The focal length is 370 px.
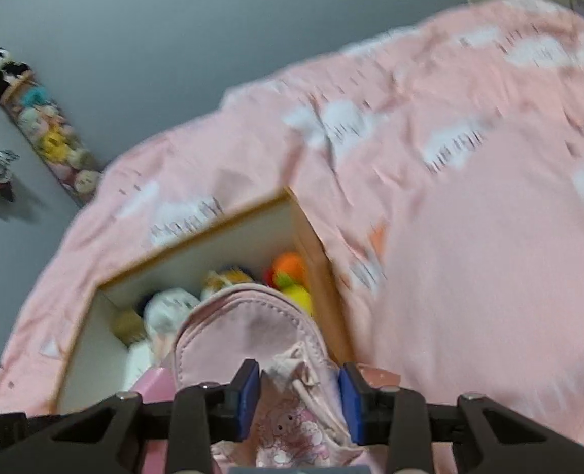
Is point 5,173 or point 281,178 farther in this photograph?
point 5,173

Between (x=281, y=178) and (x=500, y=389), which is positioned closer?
(x=500, y=389)

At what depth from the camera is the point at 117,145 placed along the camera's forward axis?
2128 mm

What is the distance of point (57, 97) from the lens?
1866mm

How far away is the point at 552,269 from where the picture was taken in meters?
0.172

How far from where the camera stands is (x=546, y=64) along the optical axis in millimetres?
513

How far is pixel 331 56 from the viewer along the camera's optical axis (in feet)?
3.537

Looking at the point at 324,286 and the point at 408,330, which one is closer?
the point at 408,330

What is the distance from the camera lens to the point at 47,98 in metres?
1.800

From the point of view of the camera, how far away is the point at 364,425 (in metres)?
0.085

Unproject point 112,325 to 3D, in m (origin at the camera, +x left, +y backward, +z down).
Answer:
(0.241, -0.459, 0.113)

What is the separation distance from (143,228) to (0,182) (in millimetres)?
1409

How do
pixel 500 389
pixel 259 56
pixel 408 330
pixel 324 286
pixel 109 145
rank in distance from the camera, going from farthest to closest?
pixel 109 145 > pixel 259 56 > pixel 324 286 > pixel 408 330 > pixel 500 389

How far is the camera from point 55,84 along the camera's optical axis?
5.960 feet

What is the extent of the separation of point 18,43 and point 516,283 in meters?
2.566

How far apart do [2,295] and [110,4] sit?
1.587 meters

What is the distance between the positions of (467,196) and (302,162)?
35.8cm

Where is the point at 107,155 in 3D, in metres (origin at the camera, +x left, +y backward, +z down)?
(1.153, -2.162, -0.535)

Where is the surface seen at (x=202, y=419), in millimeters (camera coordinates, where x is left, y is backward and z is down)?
(20, -75, 39)

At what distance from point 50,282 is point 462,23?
126.9 centimetres

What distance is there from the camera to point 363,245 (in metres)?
0.438

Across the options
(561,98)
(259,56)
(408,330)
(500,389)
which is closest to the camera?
(500,389)

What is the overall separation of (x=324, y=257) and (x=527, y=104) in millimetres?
407
